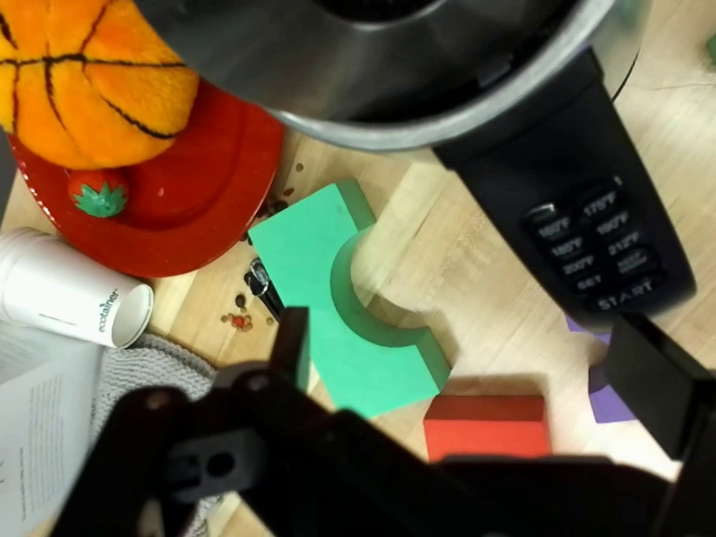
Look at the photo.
closest between the point at x=405, y=352 and the point at x=37, y=160 - The point at x=405, y=352.
the green block at pixel x=345, y=313 depth estimate - 14.7 in.
camera distance difference the point at x=510, y=359 vs the point at x=473, y=161 - 9.2 in.
